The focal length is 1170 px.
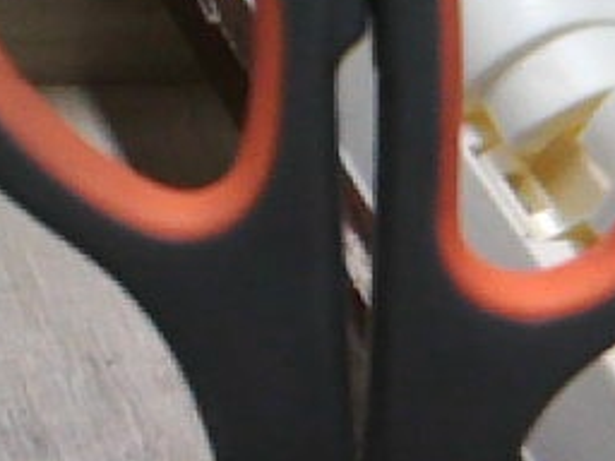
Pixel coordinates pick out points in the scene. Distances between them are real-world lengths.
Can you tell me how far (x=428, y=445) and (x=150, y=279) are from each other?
1.11 inches

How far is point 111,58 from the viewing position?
35.0cm

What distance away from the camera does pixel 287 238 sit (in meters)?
0.102

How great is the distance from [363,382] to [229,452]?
0.015m

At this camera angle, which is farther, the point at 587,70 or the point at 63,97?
the point at 63,97

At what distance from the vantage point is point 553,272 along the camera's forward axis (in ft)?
0.335

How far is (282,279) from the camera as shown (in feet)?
0.337

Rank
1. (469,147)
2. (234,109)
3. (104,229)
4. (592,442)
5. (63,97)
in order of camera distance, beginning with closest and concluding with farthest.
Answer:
(104,229) < (592,442) < (469,147) < (234,109) < (63,97)

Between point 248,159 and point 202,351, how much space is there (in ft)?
0.057

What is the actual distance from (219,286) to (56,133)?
0.063 feet

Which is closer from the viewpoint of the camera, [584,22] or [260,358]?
[260,358]

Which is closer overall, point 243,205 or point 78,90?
point 243,205

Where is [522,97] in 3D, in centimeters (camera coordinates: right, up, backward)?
(3.6, 2.3, -19.9)

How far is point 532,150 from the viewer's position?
201 mm

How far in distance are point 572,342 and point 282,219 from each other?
0.089 ft

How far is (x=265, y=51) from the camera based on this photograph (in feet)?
0.320

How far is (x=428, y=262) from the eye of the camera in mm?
102

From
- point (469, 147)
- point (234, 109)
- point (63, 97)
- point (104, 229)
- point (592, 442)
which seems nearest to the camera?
point (104, 229)

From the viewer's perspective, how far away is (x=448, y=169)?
0.333 ft

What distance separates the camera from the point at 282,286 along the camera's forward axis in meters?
0.103

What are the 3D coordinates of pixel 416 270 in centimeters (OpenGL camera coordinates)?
(1.0, -0.3, -10.3)

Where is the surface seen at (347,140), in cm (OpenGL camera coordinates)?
(0.8, 1.8, -23.2)

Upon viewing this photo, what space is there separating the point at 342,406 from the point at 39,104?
0.120 feet
